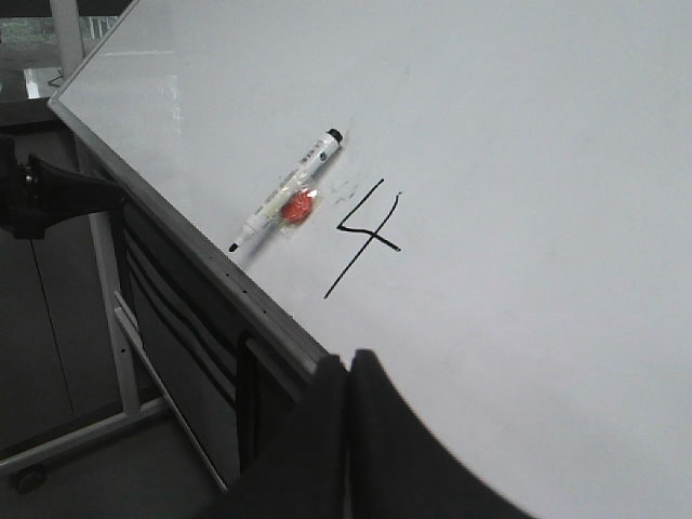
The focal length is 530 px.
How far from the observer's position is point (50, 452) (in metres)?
1.210

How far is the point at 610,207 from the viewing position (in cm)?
30.0

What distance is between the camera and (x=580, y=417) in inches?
10.17

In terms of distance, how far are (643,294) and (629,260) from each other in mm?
21

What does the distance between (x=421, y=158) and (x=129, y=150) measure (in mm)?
407

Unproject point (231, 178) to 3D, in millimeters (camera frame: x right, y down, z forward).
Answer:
(-112, -66, 503)

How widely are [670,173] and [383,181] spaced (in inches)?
7.29

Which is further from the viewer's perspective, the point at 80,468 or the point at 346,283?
the point at 80,468

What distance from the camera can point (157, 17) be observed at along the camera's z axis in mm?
778

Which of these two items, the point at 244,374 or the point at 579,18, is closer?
the point at 579,18

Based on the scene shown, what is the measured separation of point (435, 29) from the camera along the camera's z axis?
44.7 cm

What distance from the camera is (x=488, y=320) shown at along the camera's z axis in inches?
11.99

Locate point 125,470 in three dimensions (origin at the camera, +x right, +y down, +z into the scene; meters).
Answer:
(-0.516, 0.512, 1.229)

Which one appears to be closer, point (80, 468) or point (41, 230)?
point (41, 230)

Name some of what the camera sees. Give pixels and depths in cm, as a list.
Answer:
- marker (284, 190): 41.9 cm

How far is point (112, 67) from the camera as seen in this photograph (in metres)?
0.783

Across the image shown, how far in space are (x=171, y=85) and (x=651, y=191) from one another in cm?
55.8

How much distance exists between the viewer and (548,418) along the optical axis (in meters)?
0.265
